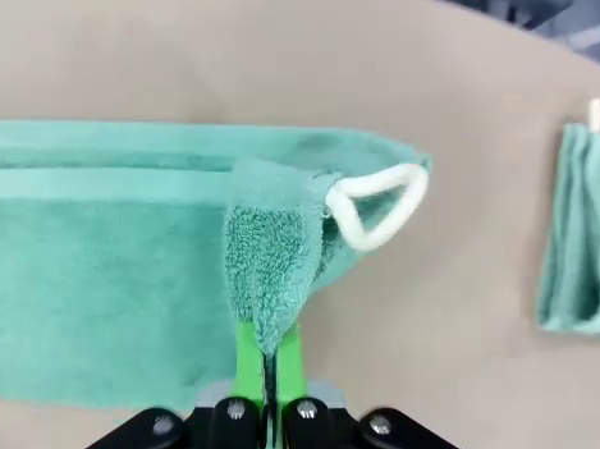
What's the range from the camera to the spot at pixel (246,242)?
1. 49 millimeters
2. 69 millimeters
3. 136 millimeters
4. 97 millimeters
3
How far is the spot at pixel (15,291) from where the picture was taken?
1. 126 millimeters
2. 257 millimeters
2
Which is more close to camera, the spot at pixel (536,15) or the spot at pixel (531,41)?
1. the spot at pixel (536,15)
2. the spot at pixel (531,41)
2
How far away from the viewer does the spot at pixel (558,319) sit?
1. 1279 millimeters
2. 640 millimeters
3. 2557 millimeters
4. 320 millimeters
4
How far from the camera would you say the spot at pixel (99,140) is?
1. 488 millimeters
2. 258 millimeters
2
